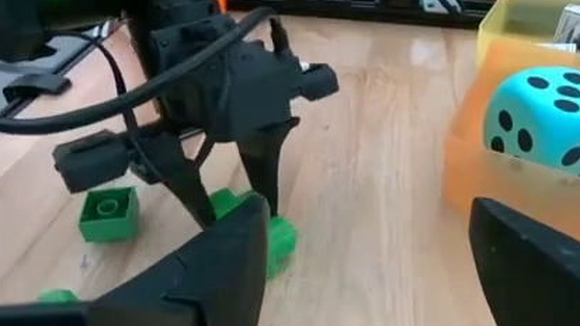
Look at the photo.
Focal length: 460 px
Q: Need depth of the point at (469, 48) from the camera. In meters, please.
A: 0.539 m
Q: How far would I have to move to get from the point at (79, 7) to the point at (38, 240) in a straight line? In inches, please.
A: 7.3 in
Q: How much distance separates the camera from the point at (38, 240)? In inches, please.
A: 12.9 in
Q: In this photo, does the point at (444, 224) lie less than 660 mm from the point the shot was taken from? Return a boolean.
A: true
